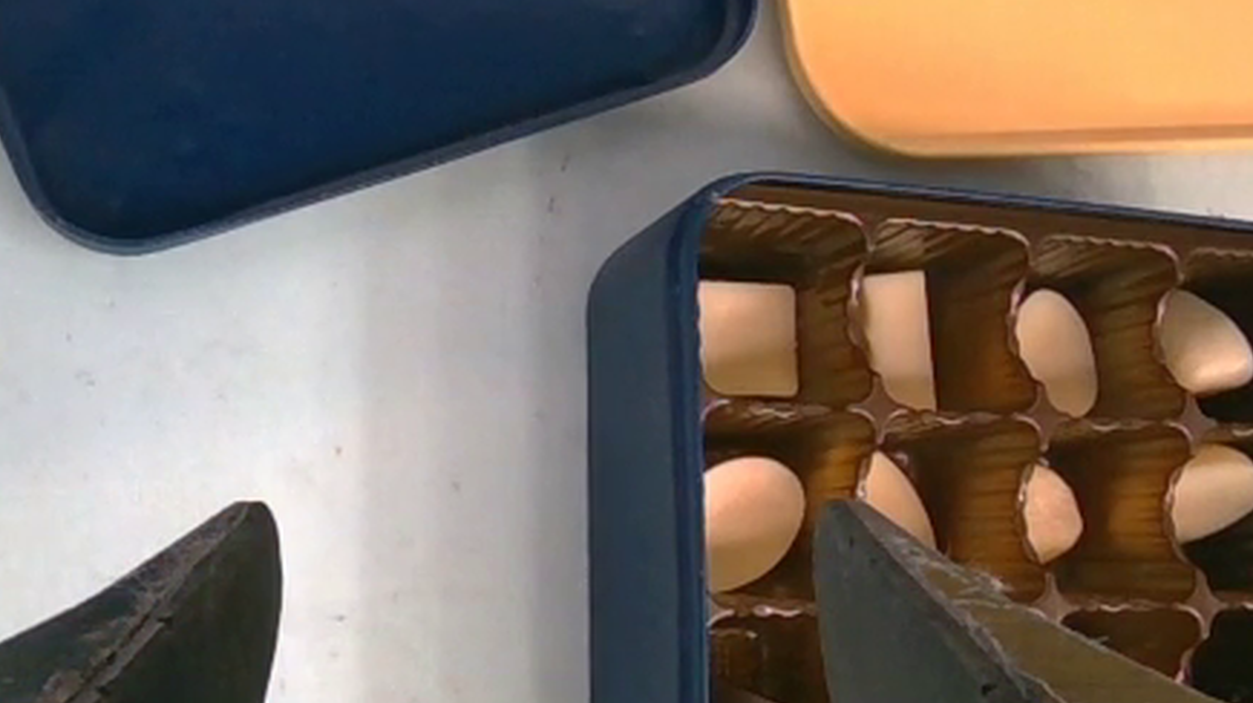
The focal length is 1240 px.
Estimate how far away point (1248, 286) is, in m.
0.32
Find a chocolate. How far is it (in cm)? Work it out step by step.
Position in the image: (750, 522)
Edges: (752, 456), (758, 577)
Apparent span = √((758 - 752)² + (577 - 456)²) = 121 px
Real span ≈ 2.8 cm
Distance from the camera = focal length × real span / apparent span = 1240 × 2.8 / 121 = 28.7 cm
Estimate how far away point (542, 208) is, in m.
0.30
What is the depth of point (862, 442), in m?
0.28
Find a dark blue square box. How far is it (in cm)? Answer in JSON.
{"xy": [635, 635], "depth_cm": 26.7}
